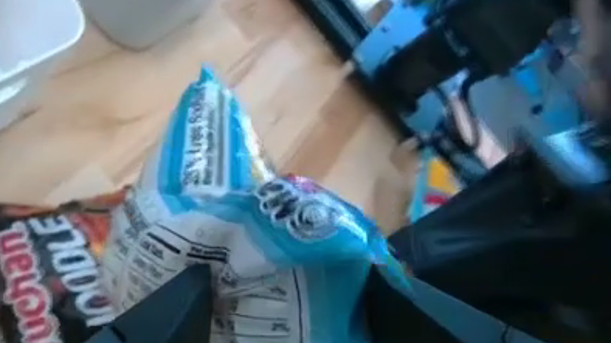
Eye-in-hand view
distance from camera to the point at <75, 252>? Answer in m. 0.217
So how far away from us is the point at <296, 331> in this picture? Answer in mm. 100
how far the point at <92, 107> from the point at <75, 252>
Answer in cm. 13.1
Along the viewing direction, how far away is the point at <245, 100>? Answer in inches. 16.8
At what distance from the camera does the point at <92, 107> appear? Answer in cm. 31.7
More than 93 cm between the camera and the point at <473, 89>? nope
